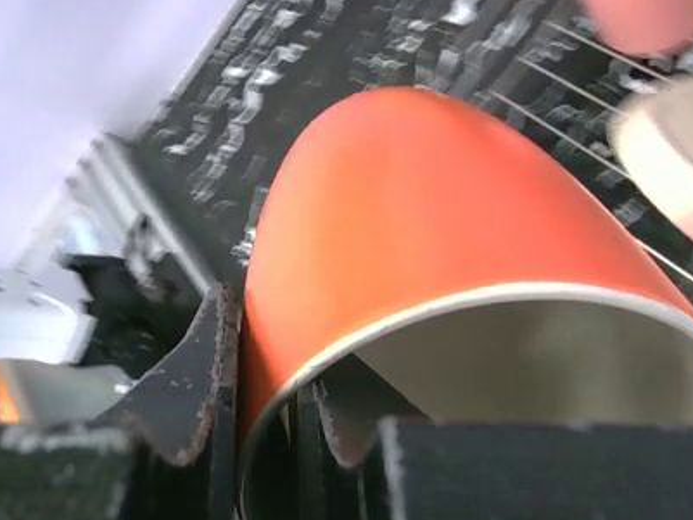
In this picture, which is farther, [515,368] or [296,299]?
[515,368]

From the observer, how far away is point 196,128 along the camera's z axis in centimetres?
69.4

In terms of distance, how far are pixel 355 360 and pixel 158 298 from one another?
55.1 cm

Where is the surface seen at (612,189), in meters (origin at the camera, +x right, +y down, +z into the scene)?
(0.173, -0.047, 0.459)

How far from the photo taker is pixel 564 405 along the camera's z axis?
0.504 feet

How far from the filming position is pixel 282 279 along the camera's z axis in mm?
113

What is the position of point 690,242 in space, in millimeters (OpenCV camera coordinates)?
(206, -11, 430)

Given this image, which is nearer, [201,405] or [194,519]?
[194,519]

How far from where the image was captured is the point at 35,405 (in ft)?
2.418

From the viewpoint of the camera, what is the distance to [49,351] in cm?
48.0

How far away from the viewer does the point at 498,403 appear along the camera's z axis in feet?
0.528

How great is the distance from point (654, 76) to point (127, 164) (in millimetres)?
535

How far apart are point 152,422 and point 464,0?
1.760 ft

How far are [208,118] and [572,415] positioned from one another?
23.47 inches

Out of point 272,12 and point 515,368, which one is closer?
point 515,368

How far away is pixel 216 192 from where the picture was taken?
65.9 cm

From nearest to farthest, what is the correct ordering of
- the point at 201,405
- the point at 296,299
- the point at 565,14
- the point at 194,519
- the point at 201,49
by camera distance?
the point at 194,519 < the point at 201,405 < the point at 296,299 < the point at 565,14 < the point at 201,49

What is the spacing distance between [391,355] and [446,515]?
13.2 cm

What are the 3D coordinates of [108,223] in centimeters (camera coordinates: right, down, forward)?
(-27.0, -4.1, 74.1)

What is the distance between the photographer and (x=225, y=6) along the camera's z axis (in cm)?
71.1

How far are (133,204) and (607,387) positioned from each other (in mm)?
649

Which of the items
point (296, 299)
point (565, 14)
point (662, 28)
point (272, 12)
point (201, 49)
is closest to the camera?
point (296, 299)

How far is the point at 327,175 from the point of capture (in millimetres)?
132
